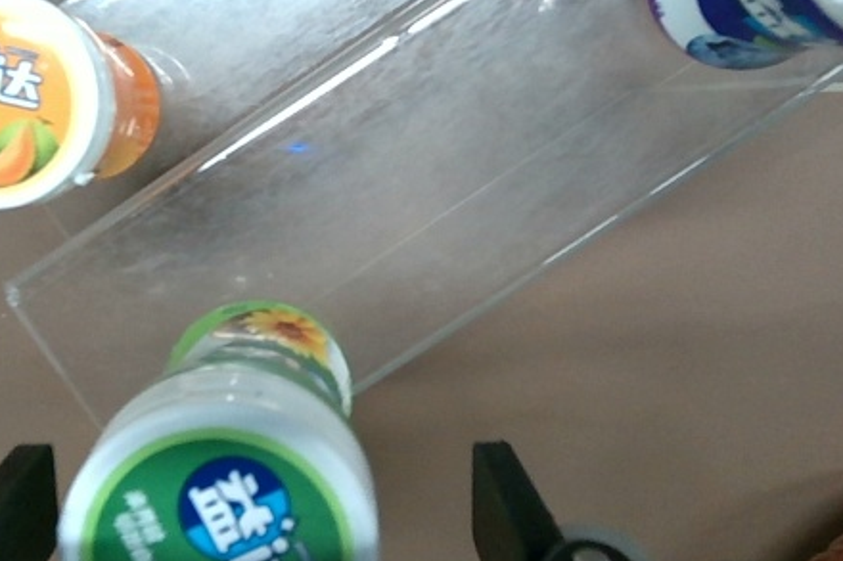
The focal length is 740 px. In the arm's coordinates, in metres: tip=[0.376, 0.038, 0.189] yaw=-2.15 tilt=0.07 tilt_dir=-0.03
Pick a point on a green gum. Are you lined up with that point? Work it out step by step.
Green gum: pixel (219, 525)
Spot straight below the gripper: (270, 453)
Offset right in the picture ≈ -0.006 m
Offset up in the picture ≈ 0.001 m
Picture right, in the arm's axes = (cos(yaw), sin(yaw)) = (cos(-2.15), sin(-2.15)) = (-0.547, -0.837)
Picture up, in the arm's axes = (-sin(yaw), cos(yaw)) = (0.837, -0.547)
Move = offset right × picture right + offset up × picture up = -0.006 × (-0.547, -0.837) + 0.001 × (0.837, -0.547) = (0.004, 0.004) m
New position = tip + move = (0.376, 0.038) + (0.004, 0.004) = (0.380, 0.042) m
Distance to move = √(0.004² + 0.004²) = 0.006 m
Lined up (within 0.02 m)? 0.006 < 0.02, so yes
